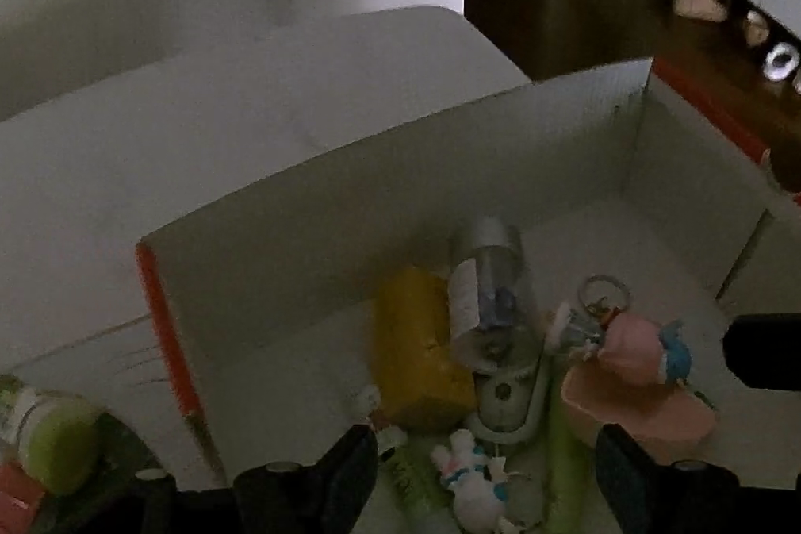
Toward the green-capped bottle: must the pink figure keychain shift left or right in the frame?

left

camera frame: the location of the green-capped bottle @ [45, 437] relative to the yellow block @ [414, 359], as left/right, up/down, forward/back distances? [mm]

187 left; 41 down; 44 back

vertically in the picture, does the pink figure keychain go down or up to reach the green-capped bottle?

down

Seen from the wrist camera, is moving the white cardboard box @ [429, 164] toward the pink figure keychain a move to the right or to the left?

right

